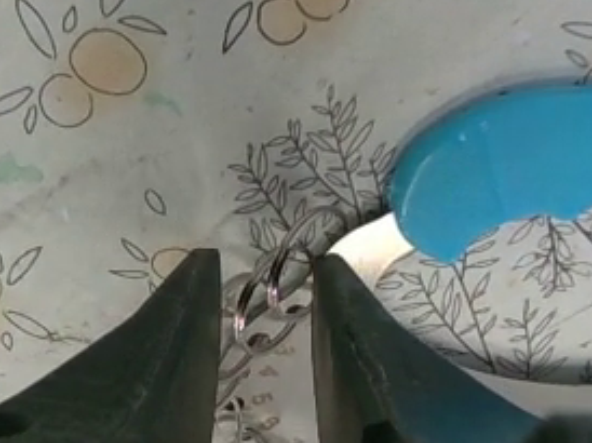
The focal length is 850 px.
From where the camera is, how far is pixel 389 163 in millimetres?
158

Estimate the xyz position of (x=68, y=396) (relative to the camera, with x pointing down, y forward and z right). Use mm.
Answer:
(17, 83, -22)

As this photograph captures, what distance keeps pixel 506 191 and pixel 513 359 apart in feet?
0.16

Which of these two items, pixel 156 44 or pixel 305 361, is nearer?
pixel 156 44

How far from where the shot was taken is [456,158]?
0.15 meters

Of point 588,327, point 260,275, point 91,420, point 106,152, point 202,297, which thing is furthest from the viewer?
point 588,327

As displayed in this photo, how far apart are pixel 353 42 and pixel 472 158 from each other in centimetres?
3.2

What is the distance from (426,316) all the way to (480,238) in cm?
2.1

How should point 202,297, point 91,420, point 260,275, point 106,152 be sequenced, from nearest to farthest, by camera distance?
point 91,420, point 202,297, point 106,152, point 260,275

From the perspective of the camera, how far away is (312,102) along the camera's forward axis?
14.7cm

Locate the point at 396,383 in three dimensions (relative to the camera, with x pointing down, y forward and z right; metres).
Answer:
(0.016, 0.088, 0.010)

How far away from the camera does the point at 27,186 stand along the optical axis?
14.5cm

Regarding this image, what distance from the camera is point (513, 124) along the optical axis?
0.503ft

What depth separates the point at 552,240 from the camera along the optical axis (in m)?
0.18

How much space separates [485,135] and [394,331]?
60 millimetres

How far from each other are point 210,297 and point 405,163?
0.05 m

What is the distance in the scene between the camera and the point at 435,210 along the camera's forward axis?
0.16 metres

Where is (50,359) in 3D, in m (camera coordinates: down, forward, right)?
(0.027, 0.168, -0.049)

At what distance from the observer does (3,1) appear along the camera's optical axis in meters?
0.13

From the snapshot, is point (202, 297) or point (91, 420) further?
point (202, 297)

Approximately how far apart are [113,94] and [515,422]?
8.7 centimetres

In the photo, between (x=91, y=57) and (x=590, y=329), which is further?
(x=590, y=329)

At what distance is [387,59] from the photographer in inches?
5.72
